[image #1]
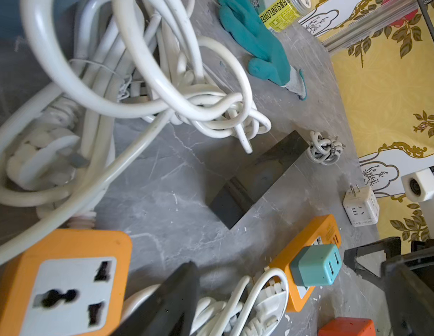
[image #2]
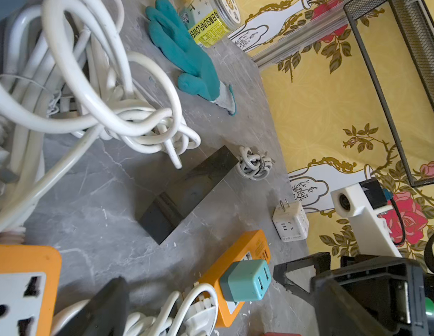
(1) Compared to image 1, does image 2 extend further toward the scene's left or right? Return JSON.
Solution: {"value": "right"}
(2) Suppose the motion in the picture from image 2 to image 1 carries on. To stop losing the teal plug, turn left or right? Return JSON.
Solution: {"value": "right"}
